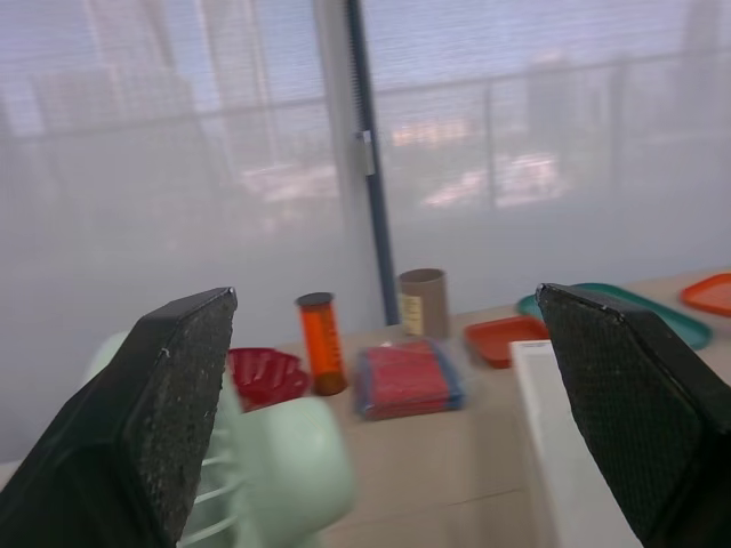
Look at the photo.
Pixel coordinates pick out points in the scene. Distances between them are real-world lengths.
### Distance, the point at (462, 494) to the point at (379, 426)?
About 13.4 cm.

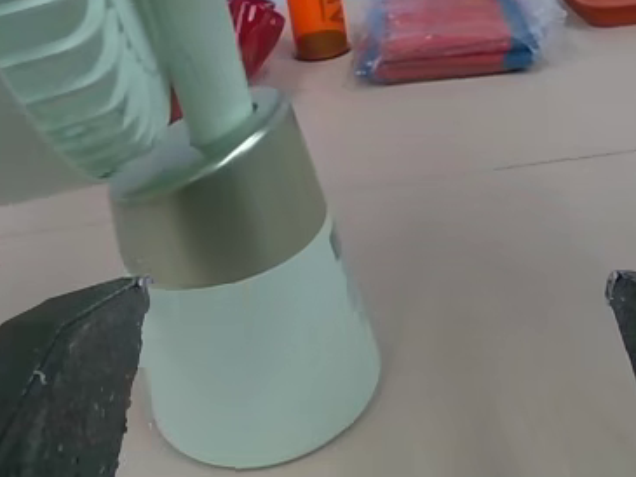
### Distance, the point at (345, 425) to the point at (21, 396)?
About 18.2 cm.

